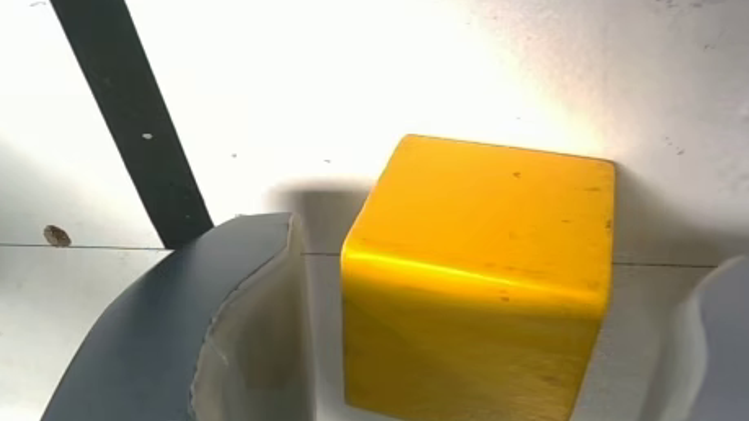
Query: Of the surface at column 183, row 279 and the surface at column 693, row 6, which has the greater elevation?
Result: The surface at column 183, row 279
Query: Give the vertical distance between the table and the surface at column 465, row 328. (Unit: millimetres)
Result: 42 millimeters
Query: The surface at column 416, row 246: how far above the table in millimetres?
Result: 36 millimeters
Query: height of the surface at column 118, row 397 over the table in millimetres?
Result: 78 millimeters
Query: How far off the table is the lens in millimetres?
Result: 116 millimeters
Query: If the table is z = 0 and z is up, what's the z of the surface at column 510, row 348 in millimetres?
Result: 42 millimeters
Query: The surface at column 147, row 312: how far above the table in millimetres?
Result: 63 millimeters
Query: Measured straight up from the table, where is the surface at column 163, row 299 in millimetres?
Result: 60 millimeters
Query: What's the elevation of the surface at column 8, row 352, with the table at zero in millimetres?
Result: 0 millimeters
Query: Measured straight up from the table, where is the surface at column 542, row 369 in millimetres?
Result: 42 millimeters
